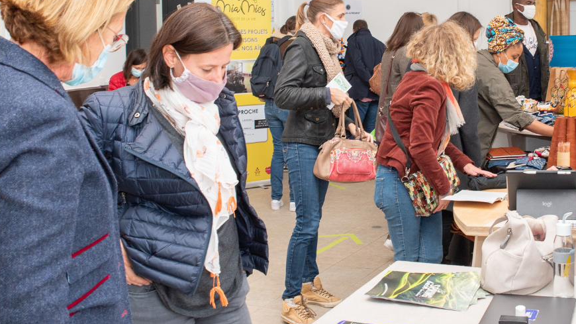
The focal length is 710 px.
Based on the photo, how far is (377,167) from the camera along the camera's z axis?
356 cm

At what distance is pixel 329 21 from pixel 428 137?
90 centimetres

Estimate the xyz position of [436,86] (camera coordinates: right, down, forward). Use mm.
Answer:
(669, -339, 3202)

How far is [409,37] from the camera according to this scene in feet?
14.7

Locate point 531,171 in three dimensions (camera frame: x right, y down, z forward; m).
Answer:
(0.99, 0.04, 2.90)

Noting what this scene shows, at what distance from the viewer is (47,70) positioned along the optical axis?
1225 mm

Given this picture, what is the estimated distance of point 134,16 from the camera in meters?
9.18

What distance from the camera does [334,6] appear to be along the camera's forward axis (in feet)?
12.1

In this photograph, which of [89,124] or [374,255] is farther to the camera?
[374,255]

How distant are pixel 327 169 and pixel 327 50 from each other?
2.11 feet

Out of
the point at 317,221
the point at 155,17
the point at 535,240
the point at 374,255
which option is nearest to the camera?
the point at 535,240

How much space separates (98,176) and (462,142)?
3103 mm

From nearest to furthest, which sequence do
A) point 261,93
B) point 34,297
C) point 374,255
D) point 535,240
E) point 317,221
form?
point 34,297, point 535,240, point 317,221, point 374,255, point 261,93

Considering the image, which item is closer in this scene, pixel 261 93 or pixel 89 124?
pixel 89 124

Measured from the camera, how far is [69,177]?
1.14 m

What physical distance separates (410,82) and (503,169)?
4.91 feet

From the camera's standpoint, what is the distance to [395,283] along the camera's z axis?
232 cm

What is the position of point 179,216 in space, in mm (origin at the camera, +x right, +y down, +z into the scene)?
(-287, 145, 1878)

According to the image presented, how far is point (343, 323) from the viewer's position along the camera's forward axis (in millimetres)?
2011

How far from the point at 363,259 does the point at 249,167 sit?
8.84 feet

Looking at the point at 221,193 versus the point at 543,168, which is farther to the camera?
the point at 543,168

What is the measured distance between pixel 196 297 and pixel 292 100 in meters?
1.84

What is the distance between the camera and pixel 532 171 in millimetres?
2922
